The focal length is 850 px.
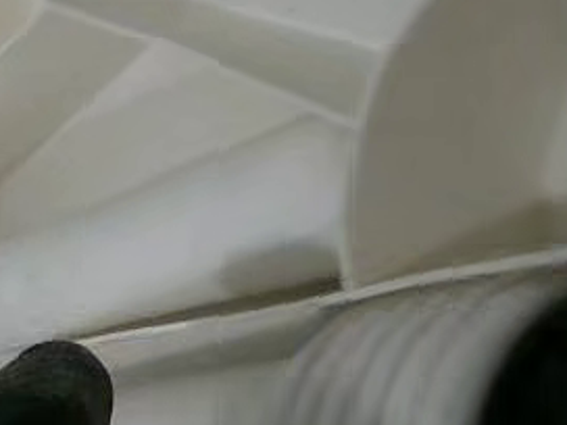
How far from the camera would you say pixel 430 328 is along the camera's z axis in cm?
8.0

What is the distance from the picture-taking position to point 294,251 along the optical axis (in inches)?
4.20

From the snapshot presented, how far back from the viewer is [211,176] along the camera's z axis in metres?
0.122

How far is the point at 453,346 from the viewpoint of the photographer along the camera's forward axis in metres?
0.076

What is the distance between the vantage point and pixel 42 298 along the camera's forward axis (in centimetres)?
14.7

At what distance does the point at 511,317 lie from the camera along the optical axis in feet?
0.242
